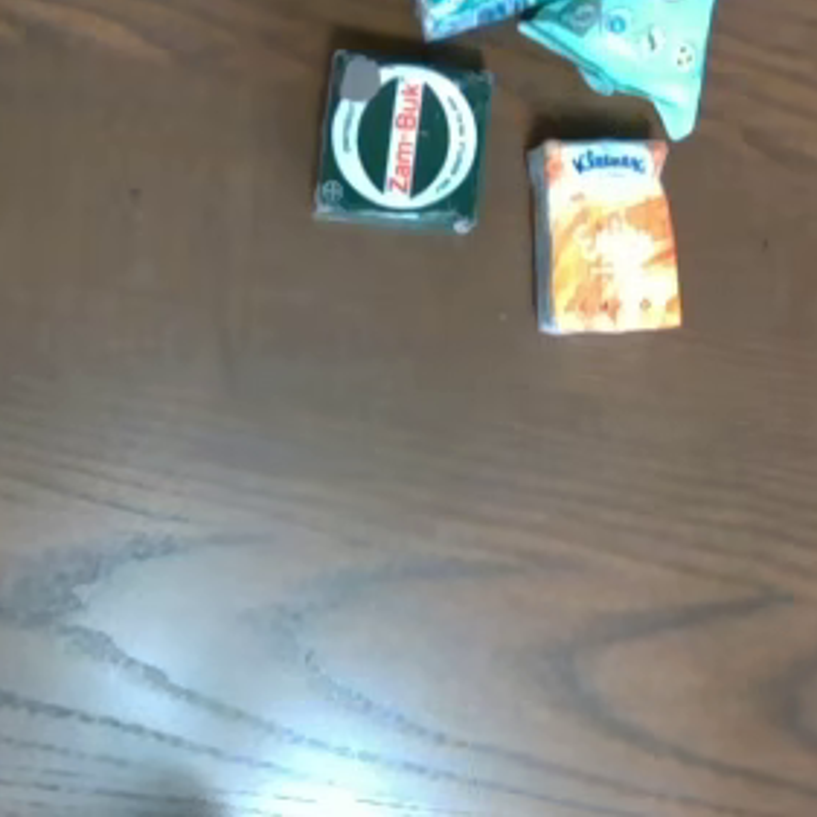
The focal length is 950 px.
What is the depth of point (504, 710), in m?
0.374
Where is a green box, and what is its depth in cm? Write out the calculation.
Location: (411, 109)
Edge pixels: (322, 134), (481, 153)
Span in the image = √((481 - 322)² + (153 - 134)²) = 160 px
Real span ≈ 6.1 cm
Distance = focal length × real span / span in the image = 950 × 6.1 / 160 = 36.2 cm
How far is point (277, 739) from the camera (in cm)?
36.6
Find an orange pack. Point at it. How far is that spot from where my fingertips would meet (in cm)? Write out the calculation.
Where the fingertips would meet: pixel (374, 629), depth ≈ 9.5 cm
Orange pack: pixel (603, 216), depth ≈ 35.7 cm
Forward = object depth - fingertip depth = 35.7 - 9.5 = 26.2 cm
Right of the fingertips ≈ 8.4 cm
Down from the fingertips ≈ -6.3 cm
Distance = √(forward² + right² + down²) = √(26.2² + 8.4² + (-6.3)²) = 28.2 cm
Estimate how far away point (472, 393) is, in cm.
38.2
